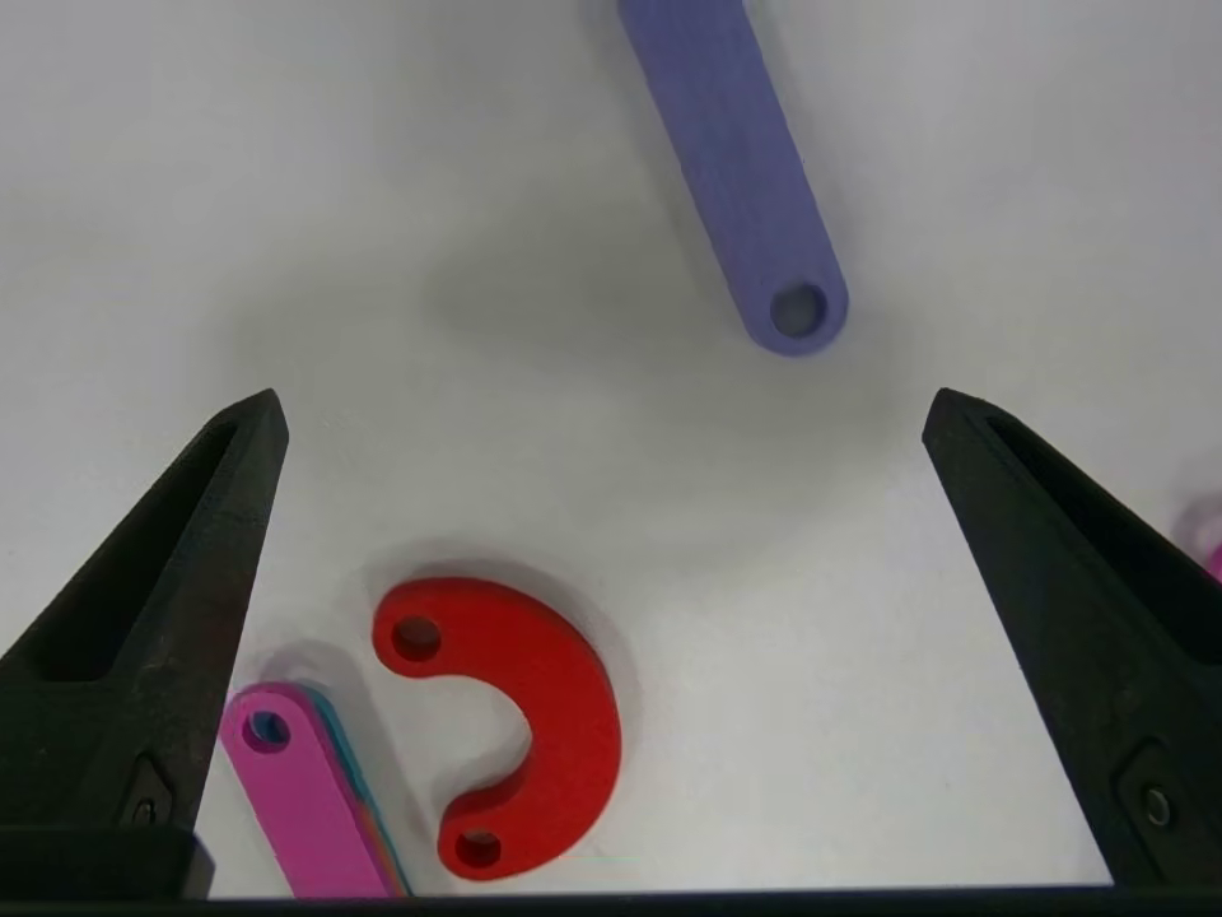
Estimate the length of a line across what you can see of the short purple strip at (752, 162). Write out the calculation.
Physical size ≈ 1.9 cm
Opposite edges: (684, 189), (794, 146)
Size in pixels = sqrt((794 - 684)^2 + (189 - 146)^2) = 118 px
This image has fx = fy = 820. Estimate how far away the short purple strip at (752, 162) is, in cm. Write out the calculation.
Depth = focal length * physical size / size in pixels = 820 * 1.9 / 118 = 13.2 cm
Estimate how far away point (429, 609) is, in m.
0.161
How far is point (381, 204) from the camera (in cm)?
14.8
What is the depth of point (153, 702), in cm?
7.8
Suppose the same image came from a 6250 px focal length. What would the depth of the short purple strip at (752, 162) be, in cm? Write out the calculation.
Depth = focal length * physical size / size in pixels = 6250 * 1.9 / 118 = 100.6 cm
